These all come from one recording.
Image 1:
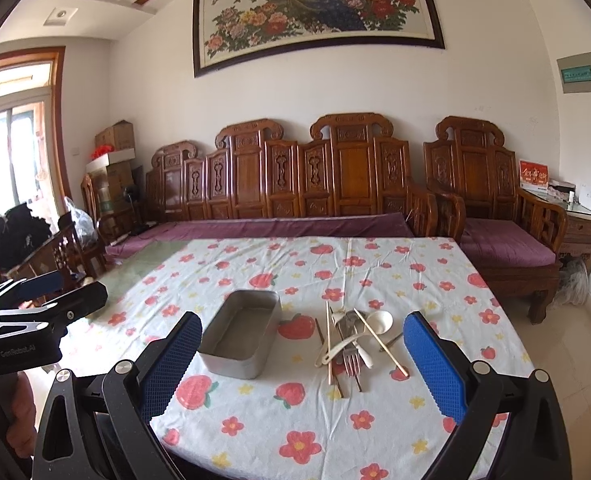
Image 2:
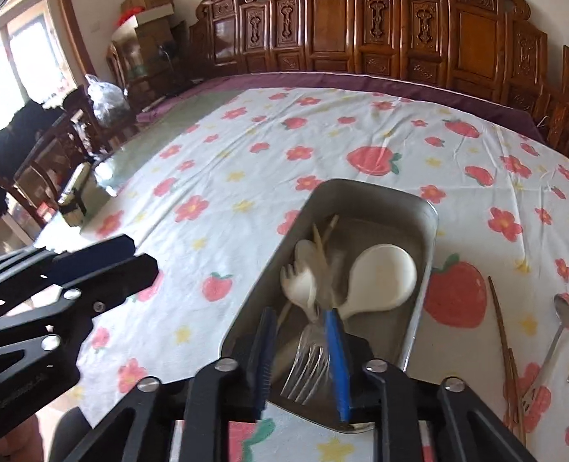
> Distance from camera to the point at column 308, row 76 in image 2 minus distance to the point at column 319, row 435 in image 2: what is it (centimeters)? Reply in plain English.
91.3 centimeters more distance.
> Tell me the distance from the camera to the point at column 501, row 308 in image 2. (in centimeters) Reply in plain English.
About 17.7 centimeters from the camera.
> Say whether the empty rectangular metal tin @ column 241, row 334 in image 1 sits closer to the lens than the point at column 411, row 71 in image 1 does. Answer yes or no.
Yes.
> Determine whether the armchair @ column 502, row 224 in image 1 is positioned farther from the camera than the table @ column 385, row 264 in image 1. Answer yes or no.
Yes.
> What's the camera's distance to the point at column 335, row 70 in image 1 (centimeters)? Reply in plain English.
132.5 centimeters from the camera.
